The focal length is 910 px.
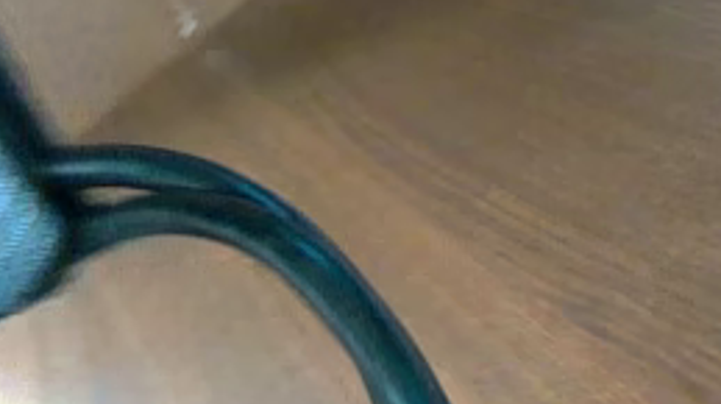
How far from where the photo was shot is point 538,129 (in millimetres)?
492

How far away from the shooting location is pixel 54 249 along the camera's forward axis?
0.403 feet

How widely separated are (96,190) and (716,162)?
1.067 ft

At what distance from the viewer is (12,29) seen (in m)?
0.89

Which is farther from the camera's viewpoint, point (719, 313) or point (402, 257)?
point (402, 257)

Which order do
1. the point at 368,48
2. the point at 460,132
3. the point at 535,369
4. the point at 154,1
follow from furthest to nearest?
the point at 154,1 > the point at 368,48 > the point at 460,132 > the point at 535,369

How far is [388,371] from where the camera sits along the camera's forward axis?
0.10 metres

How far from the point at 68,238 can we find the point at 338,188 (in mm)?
450

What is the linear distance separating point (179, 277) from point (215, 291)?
0.05 metres

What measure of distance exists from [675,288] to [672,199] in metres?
0.06

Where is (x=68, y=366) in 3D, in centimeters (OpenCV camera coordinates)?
(-18.7, 10.7, 60.6)

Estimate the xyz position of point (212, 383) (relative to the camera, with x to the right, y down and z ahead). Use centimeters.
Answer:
(-7.8, 9.8, 49.6)

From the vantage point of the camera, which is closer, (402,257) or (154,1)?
(402,257)

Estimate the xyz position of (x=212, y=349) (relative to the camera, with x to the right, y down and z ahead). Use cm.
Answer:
(-8.1, 8.4, 52.0)

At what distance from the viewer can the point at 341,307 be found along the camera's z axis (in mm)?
101

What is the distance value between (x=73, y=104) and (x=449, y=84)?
483 millimetres

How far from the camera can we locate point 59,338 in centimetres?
64.3

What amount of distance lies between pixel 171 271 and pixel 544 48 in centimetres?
28.5

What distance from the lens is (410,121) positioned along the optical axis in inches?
22.93

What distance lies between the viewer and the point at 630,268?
1.232 ft

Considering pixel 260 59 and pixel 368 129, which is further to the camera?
pixel 260 59

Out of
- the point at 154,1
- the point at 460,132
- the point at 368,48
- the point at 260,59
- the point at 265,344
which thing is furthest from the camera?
the point at 154,1

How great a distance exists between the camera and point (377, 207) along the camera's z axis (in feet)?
1.74
